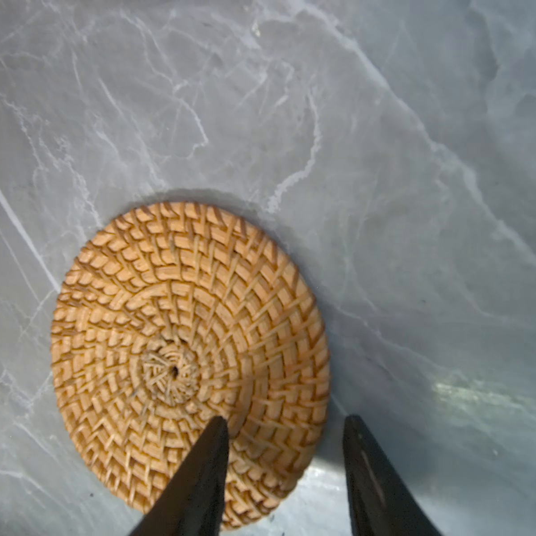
<question>In the gripper's own frame, what's the up/down move from the current aim to the rattan coaster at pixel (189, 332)? Answer in a sentence.</question>
<answer>In the wrist view, the vertical jog that puts the tool tip in line with the rattan coaster is 0.9 in up.</answer>
